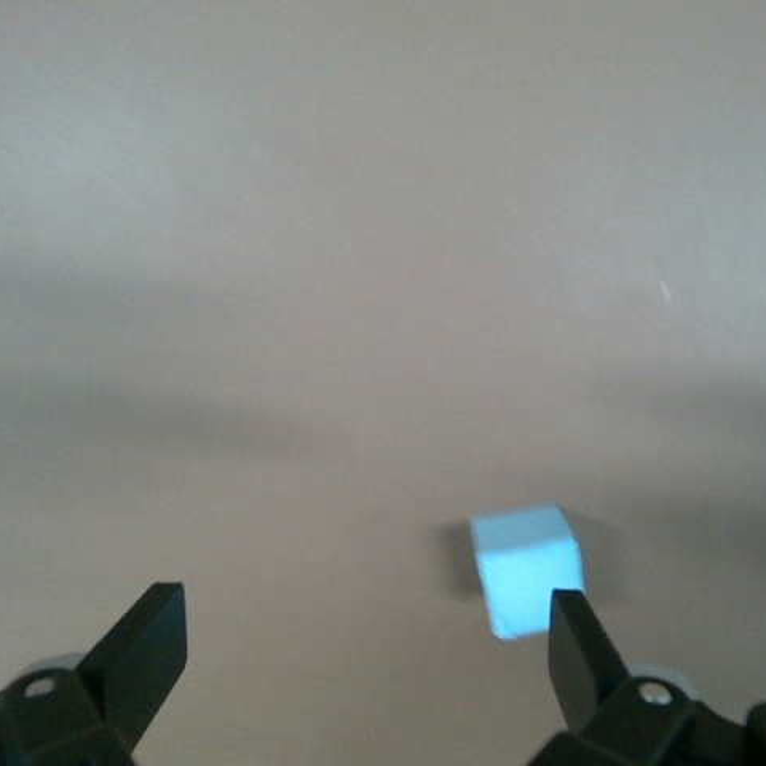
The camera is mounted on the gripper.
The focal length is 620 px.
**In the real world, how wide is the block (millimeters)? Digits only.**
63

